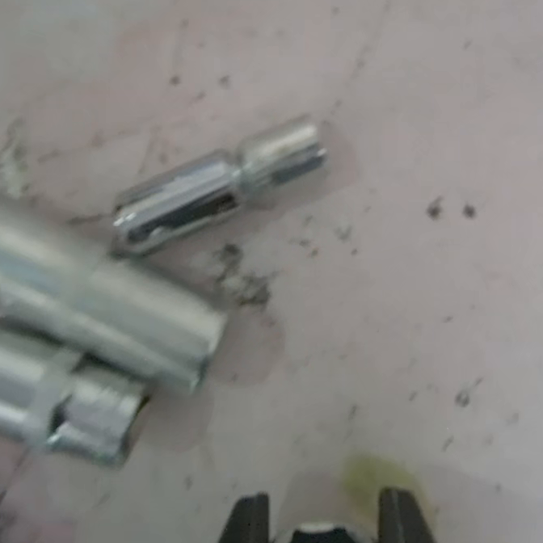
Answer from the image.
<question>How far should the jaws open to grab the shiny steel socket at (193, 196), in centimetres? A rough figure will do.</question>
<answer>Maybe 1cm.</answer>
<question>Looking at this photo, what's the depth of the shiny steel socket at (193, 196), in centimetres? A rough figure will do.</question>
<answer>I'd estimate 9cm.</answer>
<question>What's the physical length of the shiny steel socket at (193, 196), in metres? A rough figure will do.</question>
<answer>Somewhere around 0.04m.</answer>
